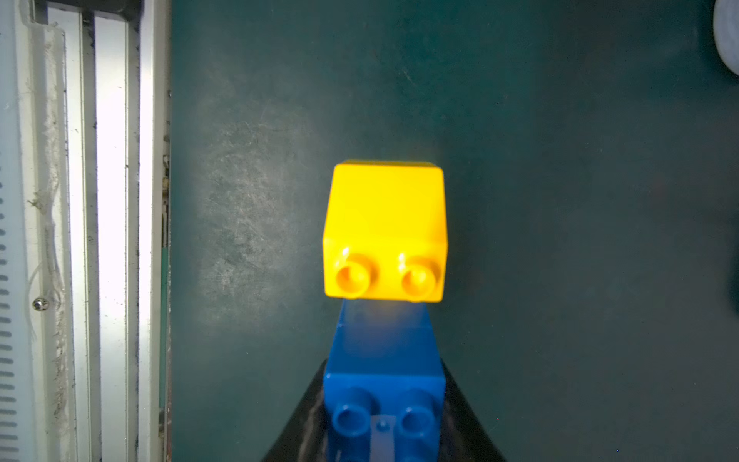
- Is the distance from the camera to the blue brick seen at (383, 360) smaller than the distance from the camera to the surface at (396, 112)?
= Yes.
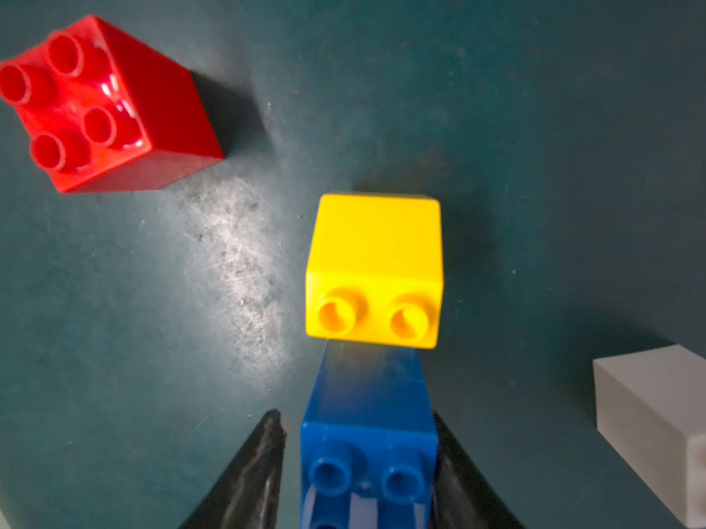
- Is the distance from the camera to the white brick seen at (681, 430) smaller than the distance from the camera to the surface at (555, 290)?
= Yes.
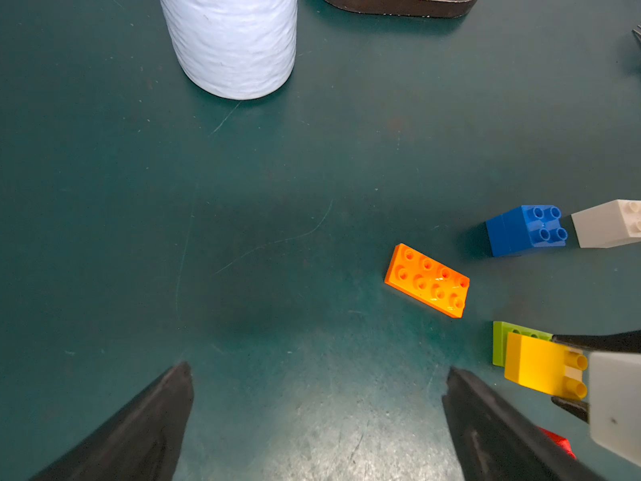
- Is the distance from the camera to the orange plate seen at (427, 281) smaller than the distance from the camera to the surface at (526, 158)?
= Yes.
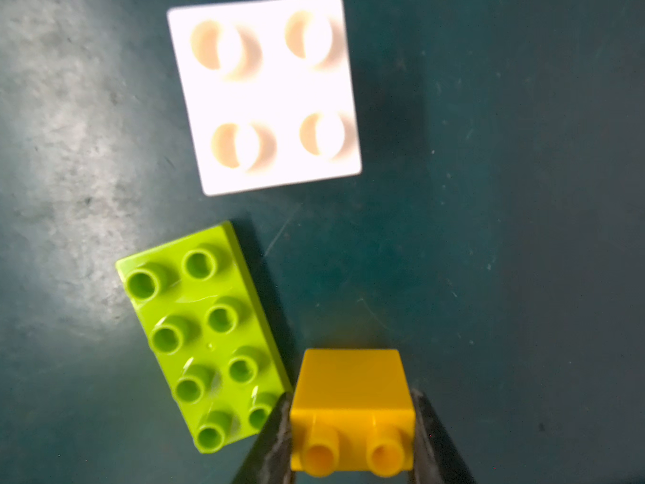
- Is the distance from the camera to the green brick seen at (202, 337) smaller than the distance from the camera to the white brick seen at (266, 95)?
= No.
